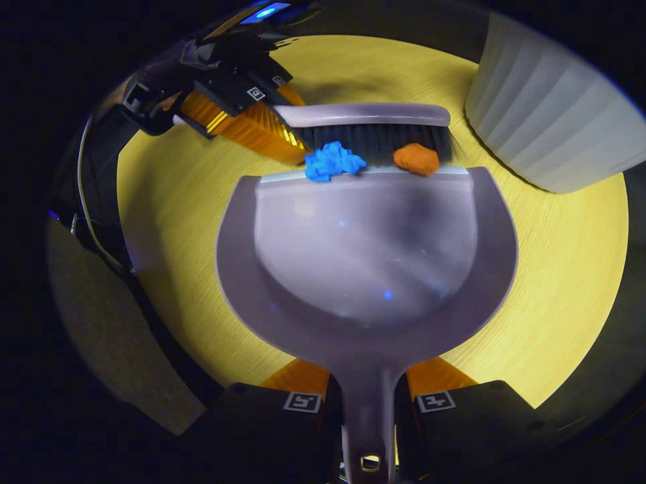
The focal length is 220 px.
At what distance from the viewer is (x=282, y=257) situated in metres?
0.176

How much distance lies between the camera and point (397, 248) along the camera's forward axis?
0.156m

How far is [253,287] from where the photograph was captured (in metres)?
0.155

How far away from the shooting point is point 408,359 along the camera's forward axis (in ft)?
0.309

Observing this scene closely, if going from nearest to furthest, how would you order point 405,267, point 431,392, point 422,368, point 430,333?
point 431,392 < point 422,368 < point 430,333 < point 405,267

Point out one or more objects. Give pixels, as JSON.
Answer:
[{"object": "small blue light", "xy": [267, 11]}, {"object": "thin cable", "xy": [85, 201]}]

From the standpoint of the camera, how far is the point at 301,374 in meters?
0.093

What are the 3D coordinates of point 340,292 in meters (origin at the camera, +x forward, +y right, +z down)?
(0.158, 0.012, 0.043)

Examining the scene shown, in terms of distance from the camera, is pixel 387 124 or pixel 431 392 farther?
pixel 387 124

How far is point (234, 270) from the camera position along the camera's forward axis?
0.491 ft

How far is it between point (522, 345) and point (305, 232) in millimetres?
248

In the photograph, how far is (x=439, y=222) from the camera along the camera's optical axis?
150 mm

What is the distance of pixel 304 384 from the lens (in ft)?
0.271

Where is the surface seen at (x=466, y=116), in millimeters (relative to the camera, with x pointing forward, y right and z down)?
(182, 168, -186)

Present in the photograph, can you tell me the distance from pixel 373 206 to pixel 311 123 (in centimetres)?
9.1

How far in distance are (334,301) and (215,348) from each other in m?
0.168

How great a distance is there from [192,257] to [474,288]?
28.5 centimetres

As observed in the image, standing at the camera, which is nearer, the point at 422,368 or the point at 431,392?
the point at 431,392
